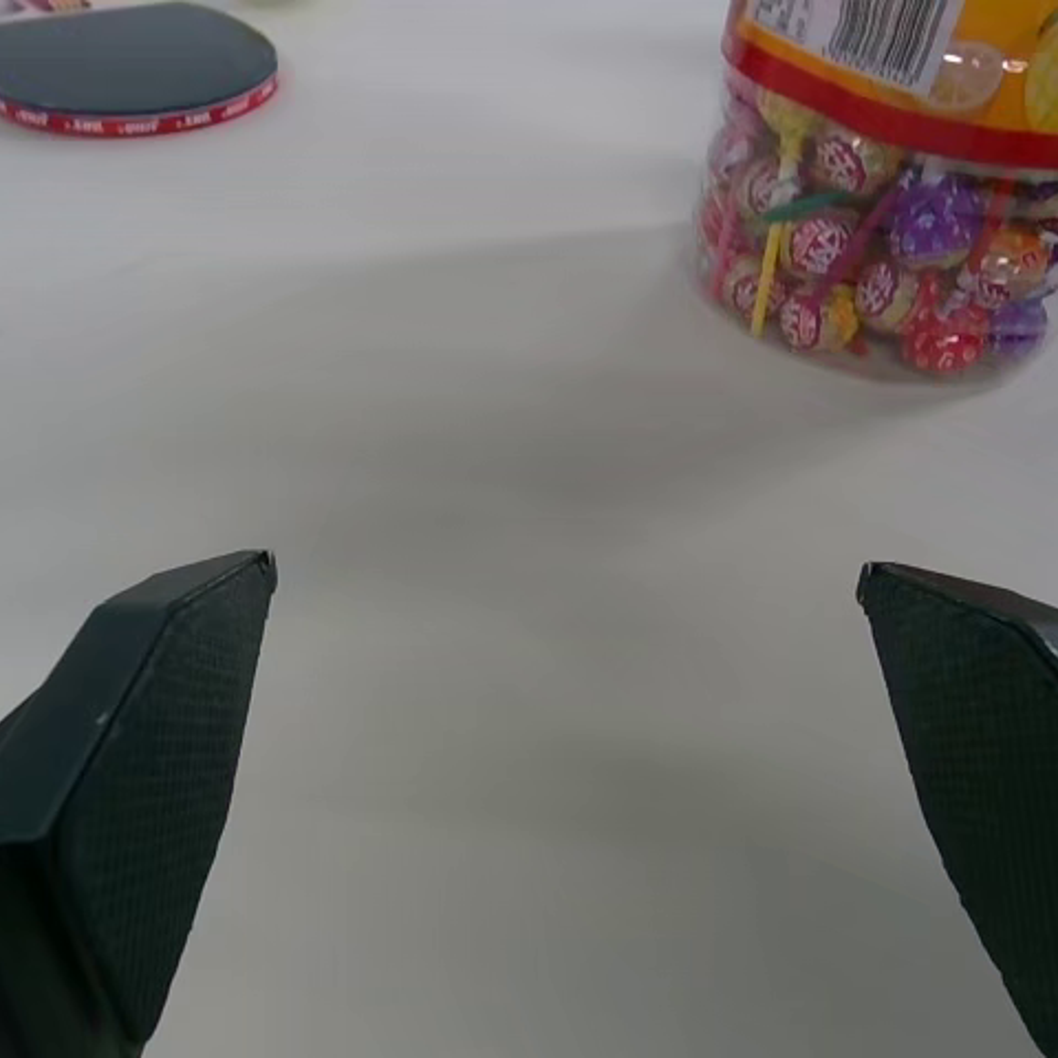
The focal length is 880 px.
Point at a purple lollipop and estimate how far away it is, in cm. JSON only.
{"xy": [935, 221], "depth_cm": 23.4}
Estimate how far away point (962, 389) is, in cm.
26.2
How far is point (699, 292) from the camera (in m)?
0.290
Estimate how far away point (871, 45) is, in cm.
21.8
